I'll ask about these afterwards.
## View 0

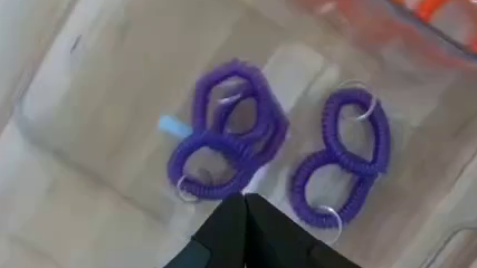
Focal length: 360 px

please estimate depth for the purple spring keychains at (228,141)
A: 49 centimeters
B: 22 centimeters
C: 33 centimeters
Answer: B
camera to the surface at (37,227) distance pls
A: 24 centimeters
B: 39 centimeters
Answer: A
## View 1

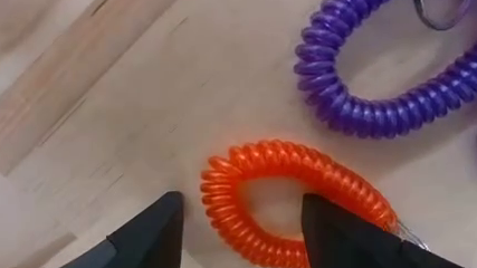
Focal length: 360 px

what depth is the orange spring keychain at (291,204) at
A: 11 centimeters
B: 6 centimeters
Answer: A
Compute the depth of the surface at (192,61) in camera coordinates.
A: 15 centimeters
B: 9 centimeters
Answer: B
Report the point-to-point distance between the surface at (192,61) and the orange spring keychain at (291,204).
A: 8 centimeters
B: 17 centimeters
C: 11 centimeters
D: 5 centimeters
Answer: D
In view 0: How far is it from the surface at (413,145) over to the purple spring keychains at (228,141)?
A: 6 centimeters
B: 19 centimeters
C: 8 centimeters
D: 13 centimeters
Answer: D
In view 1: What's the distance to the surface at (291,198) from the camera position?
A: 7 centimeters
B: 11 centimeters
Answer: B
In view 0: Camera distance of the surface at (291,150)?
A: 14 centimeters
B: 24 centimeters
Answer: B
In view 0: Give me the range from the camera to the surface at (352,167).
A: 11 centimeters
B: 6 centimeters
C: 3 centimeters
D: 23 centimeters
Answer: D
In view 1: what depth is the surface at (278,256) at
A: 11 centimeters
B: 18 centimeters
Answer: A
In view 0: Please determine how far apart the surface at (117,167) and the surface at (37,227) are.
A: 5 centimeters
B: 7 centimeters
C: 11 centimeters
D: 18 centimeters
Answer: B
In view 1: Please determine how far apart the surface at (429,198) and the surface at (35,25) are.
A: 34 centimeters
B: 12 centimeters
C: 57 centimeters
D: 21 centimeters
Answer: B
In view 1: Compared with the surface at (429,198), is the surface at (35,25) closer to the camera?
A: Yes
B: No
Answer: A
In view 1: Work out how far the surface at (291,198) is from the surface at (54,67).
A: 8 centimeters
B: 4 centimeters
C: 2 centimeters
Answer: A
